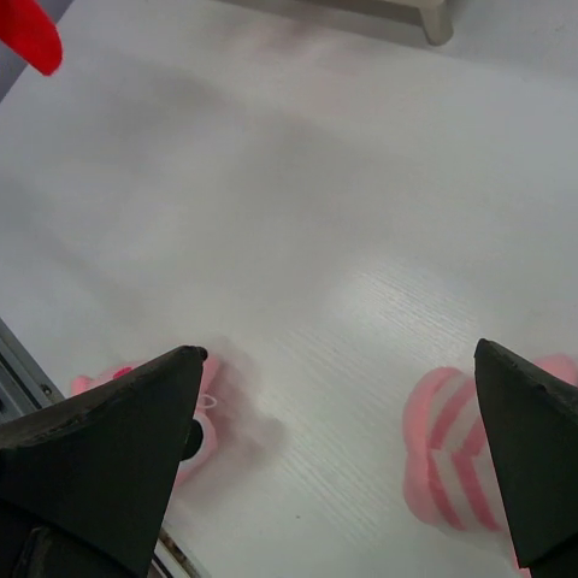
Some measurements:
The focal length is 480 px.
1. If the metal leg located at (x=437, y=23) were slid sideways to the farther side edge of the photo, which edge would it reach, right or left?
left
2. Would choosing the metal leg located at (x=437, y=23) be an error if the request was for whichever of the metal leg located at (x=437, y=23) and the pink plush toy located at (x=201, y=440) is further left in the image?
yes
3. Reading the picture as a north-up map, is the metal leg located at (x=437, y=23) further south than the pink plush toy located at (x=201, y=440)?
no
